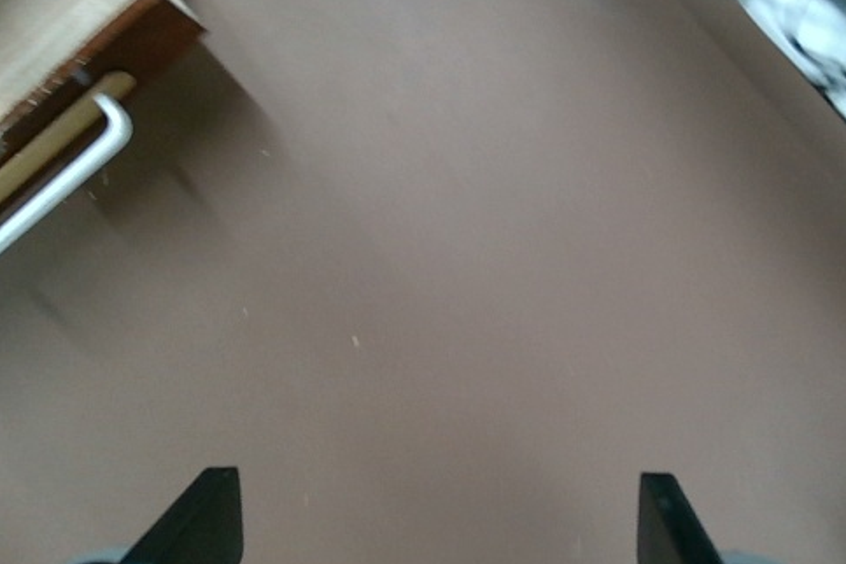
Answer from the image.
> In this wrist-cam shot, is the white handle @ (95, 156) right of the fingers?
no
> In the eye-in-hand camera, how far vertically is the white handle @ (95, 156) from the gripper's approach line?
up: 84 millimeters
> how far is the white handle @ (95, 156) in front of gripper along the direction its pointing
about 340 millimeters
